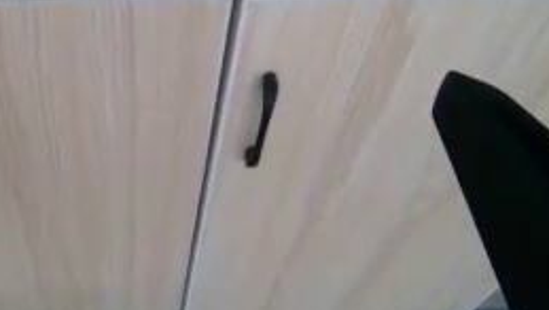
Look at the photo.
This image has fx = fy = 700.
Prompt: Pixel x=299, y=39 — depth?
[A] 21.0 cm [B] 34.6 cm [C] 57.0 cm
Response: C

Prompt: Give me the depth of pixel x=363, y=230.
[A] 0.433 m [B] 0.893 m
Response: B

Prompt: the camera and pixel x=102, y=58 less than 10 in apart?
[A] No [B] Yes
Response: A

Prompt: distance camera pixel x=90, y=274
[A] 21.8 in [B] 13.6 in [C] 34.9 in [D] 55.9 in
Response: C

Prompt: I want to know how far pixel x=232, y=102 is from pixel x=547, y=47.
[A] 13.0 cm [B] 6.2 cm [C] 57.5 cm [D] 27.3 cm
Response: D

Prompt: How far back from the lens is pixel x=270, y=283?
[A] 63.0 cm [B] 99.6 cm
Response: B

